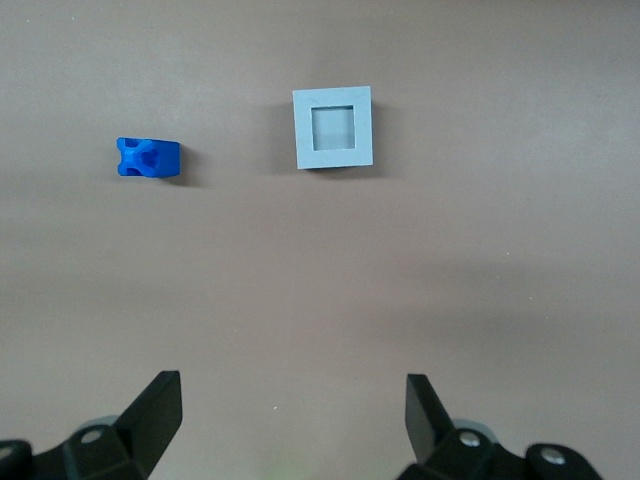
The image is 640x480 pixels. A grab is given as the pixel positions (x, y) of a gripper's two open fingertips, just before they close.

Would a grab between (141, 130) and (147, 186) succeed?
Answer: Yes

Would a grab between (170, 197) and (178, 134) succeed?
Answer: No

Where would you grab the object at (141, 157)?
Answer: [[138, 188], [150, 126]]

